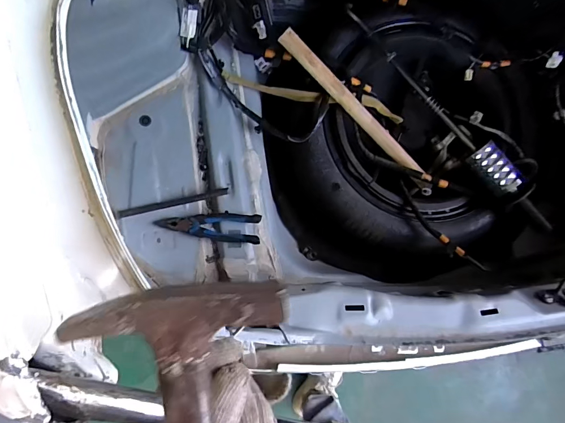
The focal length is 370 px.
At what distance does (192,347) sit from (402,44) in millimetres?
894

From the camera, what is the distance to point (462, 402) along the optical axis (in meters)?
1.273

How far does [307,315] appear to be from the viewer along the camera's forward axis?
49.7 cm

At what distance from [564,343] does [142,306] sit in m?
0.697

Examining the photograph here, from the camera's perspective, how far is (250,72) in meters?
0.810

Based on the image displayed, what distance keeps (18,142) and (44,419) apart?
0.491 feet

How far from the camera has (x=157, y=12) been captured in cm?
58.3

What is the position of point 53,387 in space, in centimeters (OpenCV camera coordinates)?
(-12.2, 9.4, 18.3)

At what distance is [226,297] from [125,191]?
62.0cm

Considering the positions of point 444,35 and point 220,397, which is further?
point 444,35

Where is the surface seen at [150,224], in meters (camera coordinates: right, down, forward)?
(-0.258, 0.026, 0.698)

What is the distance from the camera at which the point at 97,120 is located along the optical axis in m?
0.695

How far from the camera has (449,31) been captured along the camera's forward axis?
0.851m

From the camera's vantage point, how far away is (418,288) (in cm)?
68.9

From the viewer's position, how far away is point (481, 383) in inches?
49.86

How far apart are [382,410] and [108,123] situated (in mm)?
1212

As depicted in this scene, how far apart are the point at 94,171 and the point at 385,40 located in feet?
2.579

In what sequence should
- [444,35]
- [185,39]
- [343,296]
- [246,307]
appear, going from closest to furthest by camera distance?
[246,307], [343,296], [185,39], [444,35]

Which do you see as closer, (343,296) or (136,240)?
(343,296)

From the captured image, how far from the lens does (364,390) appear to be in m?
1.242

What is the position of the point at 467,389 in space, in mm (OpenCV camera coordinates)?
(629, 614, 1277)

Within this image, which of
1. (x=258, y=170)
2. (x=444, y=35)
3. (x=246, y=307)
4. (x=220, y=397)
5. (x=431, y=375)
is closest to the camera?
(x=246, y=307)
